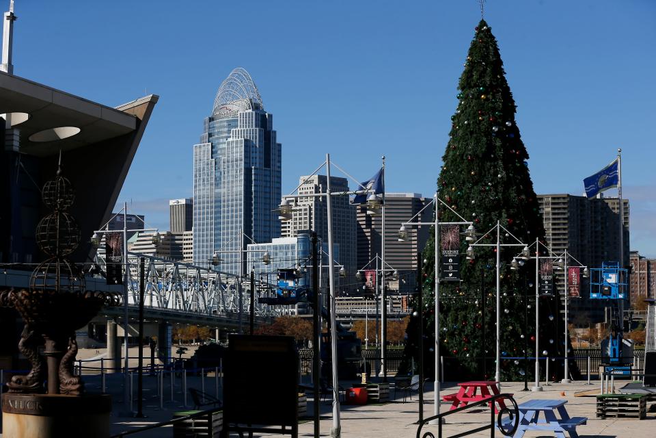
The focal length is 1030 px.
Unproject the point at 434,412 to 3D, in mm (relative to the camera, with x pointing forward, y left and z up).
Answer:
(30594, -3151, -5724)

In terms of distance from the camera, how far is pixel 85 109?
47.0m

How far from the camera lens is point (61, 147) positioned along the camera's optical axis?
52219 mm

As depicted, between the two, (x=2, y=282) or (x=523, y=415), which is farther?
(x=2, y=282)

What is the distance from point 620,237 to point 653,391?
29.9 meters

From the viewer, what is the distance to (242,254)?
2697 inches

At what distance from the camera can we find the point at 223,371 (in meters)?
16.5

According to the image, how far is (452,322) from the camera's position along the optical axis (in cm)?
4916

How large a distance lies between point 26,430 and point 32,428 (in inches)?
4.9

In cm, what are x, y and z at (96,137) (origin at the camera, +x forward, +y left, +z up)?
(5181, 1165, 410)

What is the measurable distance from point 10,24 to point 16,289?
36.7 meters

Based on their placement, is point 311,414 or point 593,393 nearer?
point 311,414

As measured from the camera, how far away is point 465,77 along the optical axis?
51.0 m

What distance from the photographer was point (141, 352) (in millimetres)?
30516

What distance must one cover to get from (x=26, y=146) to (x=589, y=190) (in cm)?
2957

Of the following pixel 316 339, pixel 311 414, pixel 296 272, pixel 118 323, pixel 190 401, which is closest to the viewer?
pixel 316 339

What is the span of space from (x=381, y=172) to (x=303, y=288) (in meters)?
23.9

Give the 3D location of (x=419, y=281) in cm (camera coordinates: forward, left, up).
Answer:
(2625, -234, -159)

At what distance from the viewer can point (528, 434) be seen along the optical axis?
25.2m

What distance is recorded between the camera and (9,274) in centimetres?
4278

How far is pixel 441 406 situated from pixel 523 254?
333 inches

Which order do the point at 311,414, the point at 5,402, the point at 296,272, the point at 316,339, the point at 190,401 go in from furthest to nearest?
the point at 296,272 → the point at 190,401 → the point at 311,414 → the point at 316,339 → the point at 5,402

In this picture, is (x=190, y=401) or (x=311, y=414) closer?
(x=311, y=414)
